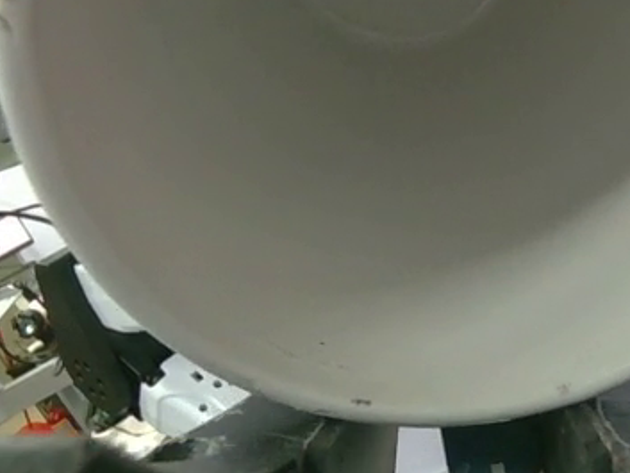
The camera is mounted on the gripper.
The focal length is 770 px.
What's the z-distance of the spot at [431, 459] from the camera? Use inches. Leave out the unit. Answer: 32.7
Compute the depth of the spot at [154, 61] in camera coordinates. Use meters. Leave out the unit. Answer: 0.106
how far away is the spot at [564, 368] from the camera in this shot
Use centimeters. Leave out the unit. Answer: 9.0
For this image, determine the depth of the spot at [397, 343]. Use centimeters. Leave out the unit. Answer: 10.0
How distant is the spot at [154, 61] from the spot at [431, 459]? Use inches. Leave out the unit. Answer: 30.9
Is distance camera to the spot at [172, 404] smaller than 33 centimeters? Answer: No
